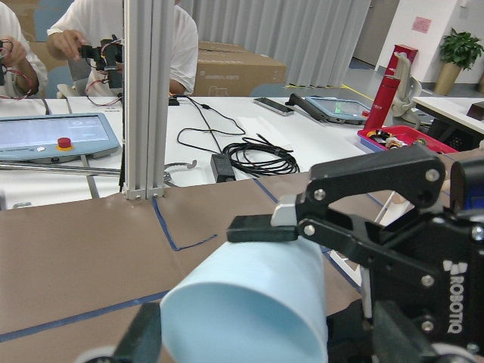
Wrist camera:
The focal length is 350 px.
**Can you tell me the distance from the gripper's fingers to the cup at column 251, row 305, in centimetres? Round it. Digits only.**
1

